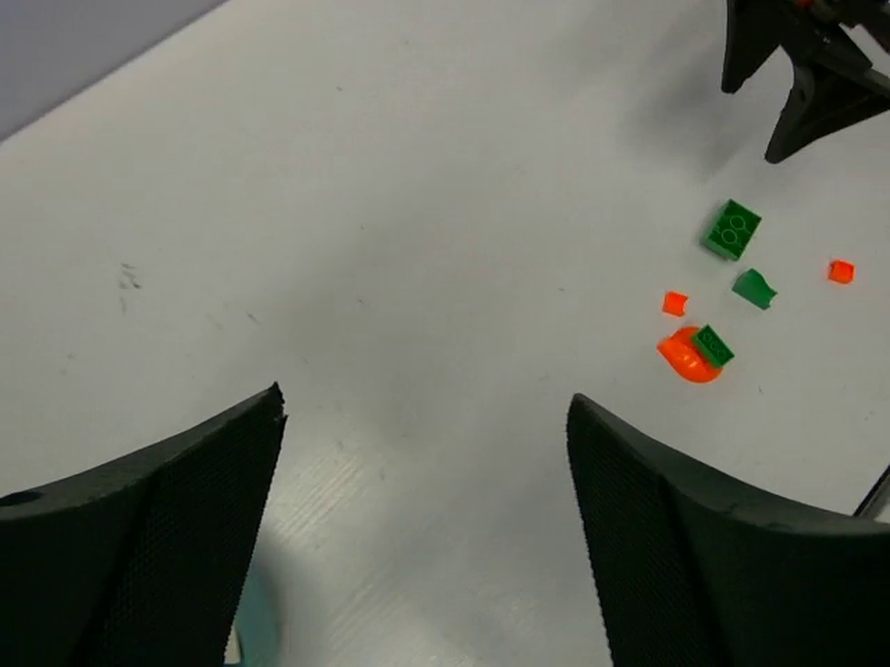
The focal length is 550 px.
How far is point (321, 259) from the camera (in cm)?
44.4
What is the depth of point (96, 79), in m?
0.470
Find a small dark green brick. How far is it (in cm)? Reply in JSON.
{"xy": [714, 345], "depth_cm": 41.9}
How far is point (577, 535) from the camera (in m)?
0.398
